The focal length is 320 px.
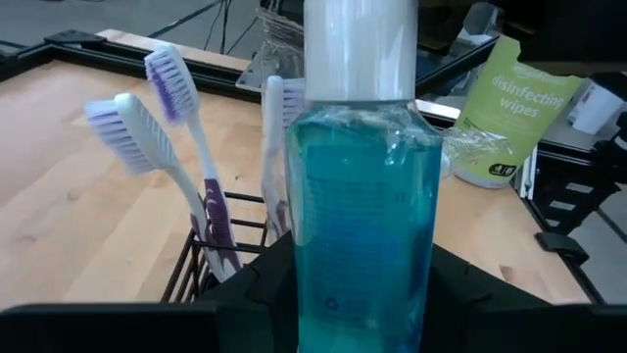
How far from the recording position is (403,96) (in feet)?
0.23

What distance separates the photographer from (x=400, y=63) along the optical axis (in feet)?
0.23

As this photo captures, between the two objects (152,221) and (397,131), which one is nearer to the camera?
(397,131)

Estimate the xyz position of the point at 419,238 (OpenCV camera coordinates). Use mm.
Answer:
(23, 13, 69)

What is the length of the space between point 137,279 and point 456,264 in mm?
245

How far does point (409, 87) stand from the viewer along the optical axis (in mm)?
71

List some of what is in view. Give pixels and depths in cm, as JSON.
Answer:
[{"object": "blue mouthwash bottle", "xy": [358, 176], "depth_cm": 6.4}]

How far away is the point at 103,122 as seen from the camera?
9.2 centimetres

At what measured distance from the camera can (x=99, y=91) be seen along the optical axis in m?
0.44

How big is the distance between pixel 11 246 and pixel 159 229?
0.10 metres

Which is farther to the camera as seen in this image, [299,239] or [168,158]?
[168,158]

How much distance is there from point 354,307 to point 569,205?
676mm

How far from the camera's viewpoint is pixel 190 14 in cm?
364.8

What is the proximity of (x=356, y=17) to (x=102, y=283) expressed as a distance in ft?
0.86

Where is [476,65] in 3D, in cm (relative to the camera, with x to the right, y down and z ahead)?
(23.2, -16.5, 45.5)

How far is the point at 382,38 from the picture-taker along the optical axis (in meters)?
0.07

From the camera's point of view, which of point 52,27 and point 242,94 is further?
point 52,27

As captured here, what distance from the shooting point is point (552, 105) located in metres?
0.37
